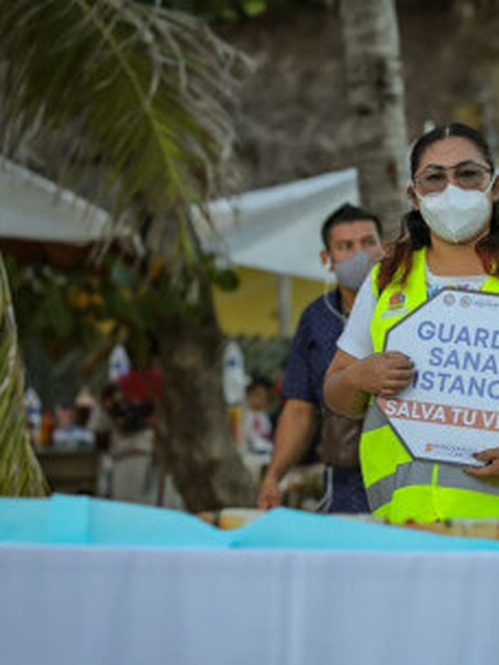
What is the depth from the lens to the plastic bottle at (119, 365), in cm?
1331.2
